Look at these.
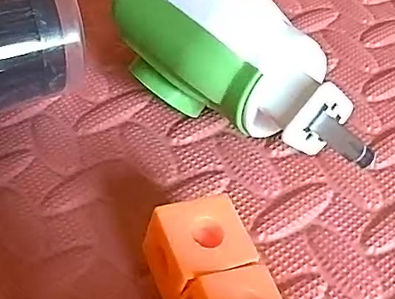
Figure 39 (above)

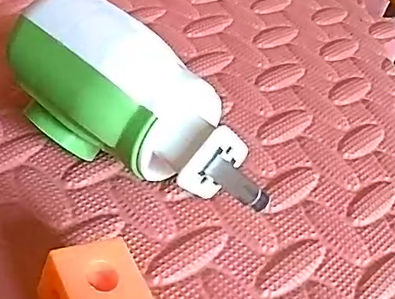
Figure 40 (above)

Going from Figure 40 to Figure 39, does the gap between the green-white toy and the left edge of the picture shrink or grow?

Grow.

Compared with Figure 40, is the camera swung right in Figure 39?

No.

